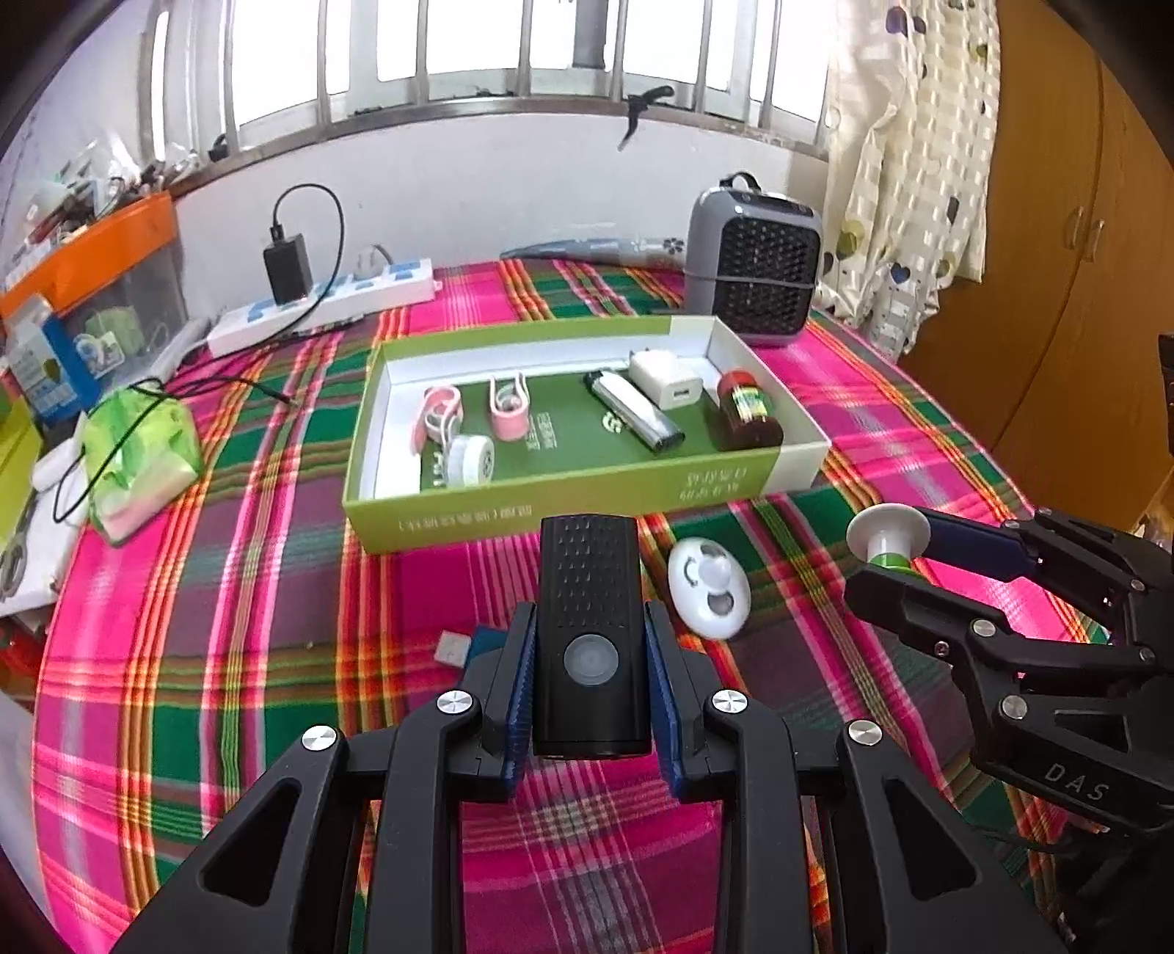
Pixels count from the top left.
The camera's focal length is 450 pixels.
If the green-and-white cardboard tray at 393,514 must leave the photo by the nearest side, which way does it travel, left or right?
Left.

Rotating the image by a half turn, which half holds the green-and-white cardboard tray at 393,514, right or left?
Right.

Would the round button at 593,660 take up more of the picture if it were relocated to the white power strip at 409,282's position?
No.

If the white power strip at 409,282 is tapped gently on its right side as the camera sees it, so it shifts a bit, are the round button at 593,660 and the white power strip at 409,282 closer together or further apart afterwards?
Further apart.

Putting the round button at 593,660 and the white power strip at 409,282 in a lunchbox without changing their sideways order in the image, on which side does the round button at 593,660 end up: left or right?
Right.

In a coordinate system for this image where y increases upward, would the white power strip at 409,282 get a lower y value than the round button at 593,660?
No.

